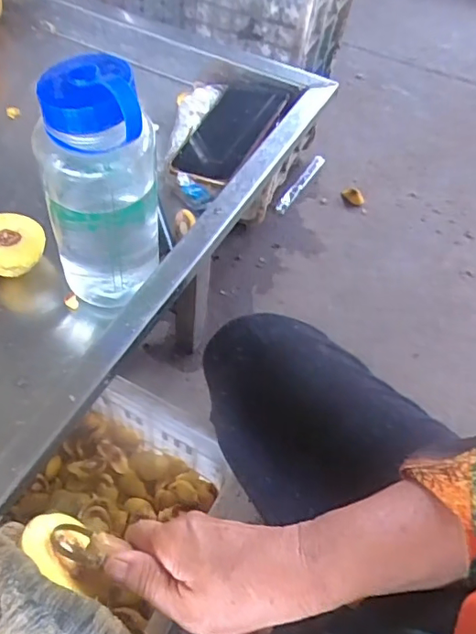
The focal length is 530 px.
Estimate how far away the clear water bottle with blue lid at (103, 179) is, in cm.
43.0
